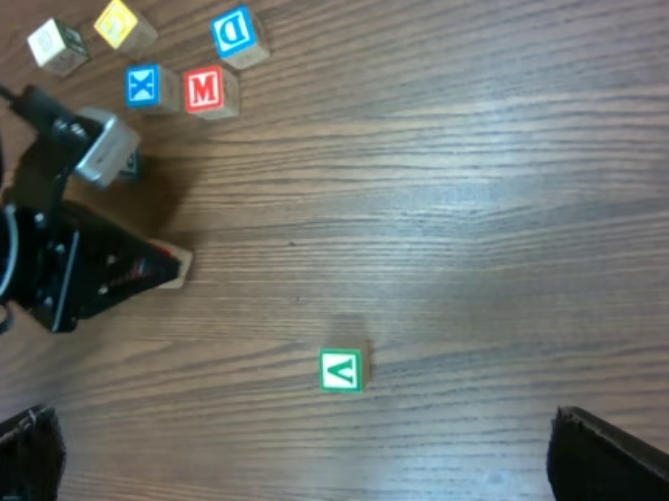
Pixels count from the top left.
**Question:** If the bird block @ x=56, y=44 were pushed farther away from the gripper in the camera view, which side of the gripper would it end up on, right or left?
**Answer:** left

**Question:** Taking error as where the robot ended minus where it should be, in image x increasing rightward: if it should be at the pale wooden block @ x=208, y=81 but ended at the bird block @ x=56, y=44, is the error positive or negative?
**Answer:** negative

**Question:** Which way must the camera pan, right or left, for the pale wooden block @ x=208, y=81 to leave the frame without ever passing the middle?
**Answer:** right

